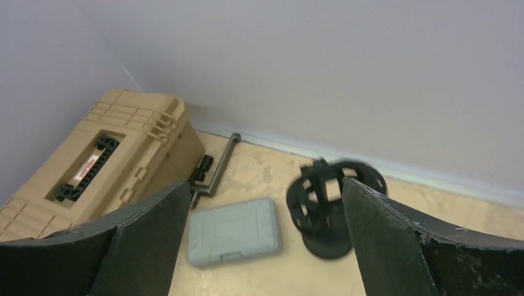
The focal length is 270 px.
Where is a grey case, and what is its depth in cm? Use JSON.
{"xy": [233, 231], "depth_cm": 55.6}
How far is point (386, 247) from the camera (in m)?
0.096
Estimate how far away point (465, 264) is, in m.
0.058
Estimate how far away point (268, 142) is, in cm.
72.7
